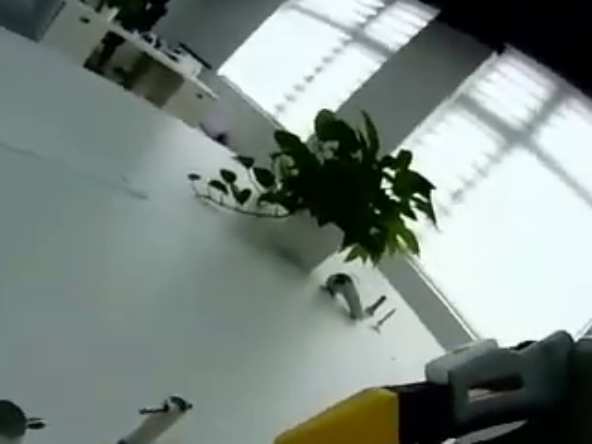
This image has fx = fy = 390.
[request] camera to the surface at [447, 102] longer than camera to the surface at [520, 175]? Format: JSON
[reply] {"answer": true}
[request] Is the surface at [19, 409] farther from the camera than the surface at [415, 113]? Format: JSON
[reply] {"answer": false}
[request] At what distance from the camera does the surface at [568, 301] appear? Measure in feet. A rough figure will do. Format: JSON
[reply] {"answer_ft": 6}
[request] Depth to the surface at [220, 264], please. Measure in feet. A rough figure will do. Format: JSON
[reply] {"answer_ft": 2}
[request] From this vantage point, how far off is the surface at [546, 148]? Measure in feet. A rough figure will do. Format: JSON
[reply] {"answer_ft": 7}
